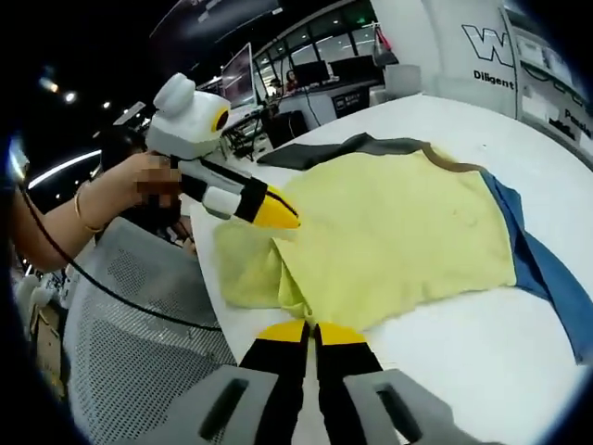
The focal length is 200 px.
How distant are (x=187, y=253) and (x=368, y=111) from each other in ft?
2.366

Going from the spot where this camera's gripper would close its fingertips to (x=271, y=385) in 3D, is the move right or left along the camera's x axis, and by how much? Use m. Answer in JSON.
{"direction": "left", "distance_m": 0.024}

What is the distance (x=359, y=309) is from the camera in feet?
0.523

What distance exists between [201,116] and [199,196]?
0.077 m

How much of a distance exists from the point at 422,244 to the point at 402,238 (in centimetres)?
2.3

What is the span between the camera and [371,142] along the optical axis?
36.9cm

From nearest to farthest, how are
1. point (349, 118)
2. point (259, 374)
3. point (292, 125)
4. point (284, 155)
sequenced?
point (259, 374), point (284, 155), point (349, 118), point (292, 125)

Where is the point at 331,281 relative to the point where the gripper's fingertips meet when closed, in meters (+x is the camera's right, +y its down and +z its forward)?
(0.012, -0.007, 0.059)

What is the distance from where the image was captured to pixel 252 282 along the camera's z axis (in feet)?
0.719

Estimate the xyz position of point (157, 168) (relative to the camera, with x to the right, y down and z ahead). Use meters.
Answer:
(-0.143, -0.061, 0.137)

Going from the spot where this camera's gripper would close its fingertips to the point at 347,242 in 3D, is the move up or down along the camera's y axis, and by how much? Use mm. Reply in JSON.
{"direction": "up", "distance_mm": 44}

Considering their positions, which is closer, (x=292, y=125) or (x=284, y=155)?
(x=284, y=155)

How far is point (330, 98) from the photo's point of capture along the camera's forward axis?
1.703 m

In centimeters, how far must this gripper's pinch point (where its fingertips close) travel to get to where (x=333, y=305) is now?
4.4

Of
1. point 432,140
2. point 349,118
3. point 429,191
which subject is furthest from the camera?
point 349,118

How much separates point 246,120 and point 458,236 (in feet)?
1.995

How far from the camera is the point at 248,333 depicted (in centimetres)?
17.6

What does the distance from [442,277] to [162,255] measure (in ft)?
1.176

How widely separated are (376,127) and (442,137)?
0.185m

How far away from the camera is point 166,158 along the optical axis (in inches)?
5.61

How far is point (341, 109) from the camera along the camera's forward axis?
183.3 cm

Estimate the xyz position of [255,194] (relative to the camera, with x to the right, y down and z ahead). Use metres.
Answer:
(-0.048, -0.035, 0.173)

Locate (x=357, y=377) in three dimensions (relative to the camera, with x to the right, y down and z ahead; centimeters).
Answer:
(1.8, 5.4, 5.6)

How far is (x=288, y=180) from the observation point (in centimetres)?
36.7

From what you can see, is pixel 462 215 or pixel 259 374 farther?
pixel 462 215

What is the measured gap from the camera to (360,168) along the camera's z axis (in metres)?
0.318

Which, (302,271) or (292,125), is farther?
(292,125)
